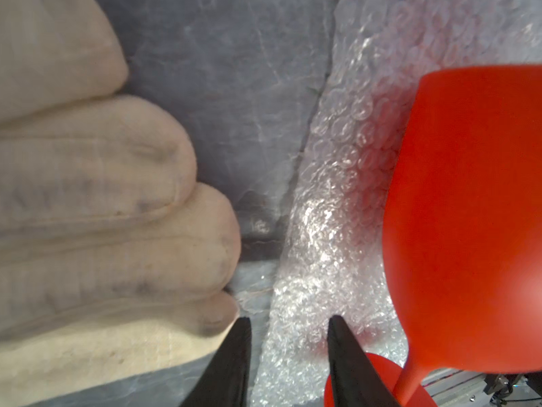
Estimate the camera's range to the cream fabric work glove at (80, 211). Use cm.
7.0
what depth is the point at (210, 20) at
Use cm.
7.1
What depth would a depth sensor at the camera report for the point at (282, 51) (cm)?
7.9
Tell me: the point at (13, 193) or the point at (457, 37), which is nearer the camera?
point at (13, 193)
